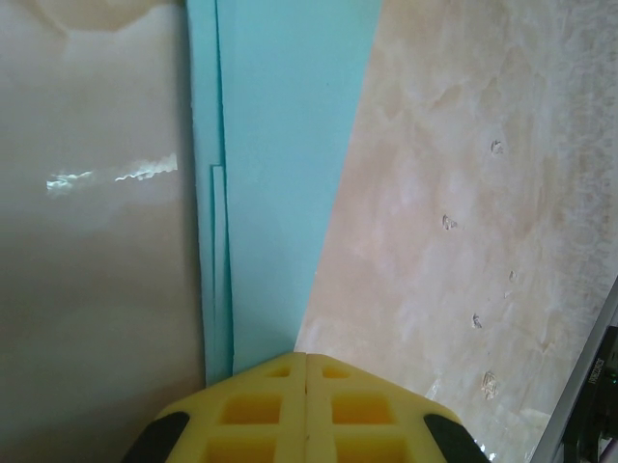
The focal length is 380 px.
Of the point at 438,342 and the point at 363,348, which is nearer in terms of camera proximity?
the point at 363,348

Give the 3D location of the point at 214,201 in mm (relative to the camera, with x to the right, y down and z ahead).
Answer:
(-18, -7, 77)

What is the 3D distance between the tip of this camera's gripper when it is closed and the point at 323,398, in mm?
26

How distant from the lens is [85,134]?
6.2 centimetres

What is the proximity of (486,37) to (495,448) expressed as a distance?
207 millimetres

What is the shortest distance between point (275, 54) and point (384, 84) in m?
0.04

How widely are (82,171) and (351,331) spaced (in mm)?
81

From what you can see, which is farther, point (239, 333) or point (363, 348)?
point (363, 348)

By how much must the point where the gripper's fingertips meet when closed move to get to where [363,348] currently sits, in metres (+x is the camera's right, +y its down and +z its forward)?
(0.018, 0.001, 0.023)

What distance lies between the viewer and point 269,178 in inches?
3.38

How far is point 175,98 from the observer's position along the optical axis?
0.07 meters

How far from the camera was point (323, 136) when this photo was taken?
0.10 metres

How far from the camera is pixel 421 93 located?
127mm

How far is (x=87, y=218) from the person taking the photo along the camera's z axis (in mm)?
63

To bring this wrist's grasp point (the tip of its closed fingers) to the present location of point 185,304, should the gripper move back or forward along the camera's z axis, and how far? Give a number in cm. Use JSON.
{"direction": "back", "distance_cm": 1.7}

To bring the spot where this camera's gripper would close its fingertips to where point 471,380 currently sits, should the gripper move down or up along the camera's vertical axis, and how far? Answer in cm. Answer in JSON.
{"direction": "down", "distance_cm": 3.3}

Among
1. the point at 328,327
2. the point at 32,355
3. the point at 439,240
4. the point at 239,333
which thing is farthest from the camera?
the point at 439,240

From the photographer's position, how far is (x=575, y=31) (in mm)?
247

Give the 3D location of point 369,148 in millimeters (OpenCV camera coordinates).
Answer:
(19, -25, 110)

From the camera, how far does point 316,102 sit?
94 mm

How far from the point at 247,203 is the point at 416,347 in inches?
3.59

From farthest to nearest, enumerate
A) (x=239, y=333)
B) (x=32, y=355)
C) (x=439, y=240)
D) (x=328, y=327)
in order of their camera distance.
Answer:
1. (x=439, y=240)
2. (x=328, y=327)
3. (x=239, y=333)
4. (x=32, y=355)

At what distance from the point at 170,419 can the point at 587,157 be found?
1.167 feet

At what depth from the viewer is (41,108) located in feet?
0.19

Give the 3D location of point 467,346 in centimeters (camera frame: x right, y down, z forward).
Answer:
(7.4, 5.0, 16.9)

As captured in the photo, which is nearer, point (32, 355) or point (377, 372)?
point (32, 355)

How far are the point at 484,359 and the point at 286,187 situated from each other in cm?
15.0
